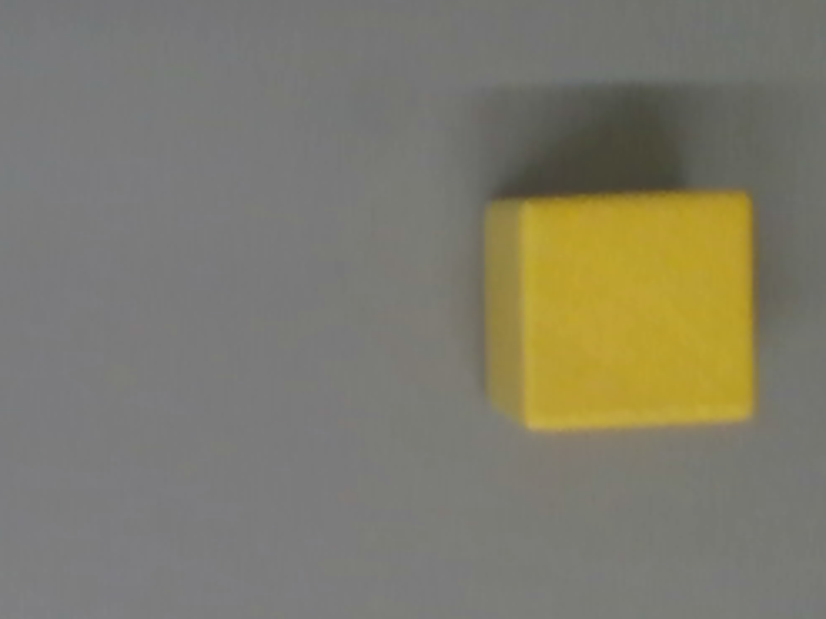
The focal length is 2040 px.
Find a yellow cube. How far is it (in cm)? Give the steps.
Location: (613, 292)
Edges: (616, 196), (622, 427)
Size in the image = sqrt((622 - 616)^2 + (427 - 196)^2) = 231 px
Physical size ≈ 4.4 cm
Depth = focal length * physical size / size in the image = 2040 * 4.4 / 231 = 38.9 cm
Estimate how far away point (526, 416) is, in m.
0.39
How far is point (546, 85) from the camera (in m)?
0.43
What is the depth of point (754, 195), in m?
0.43
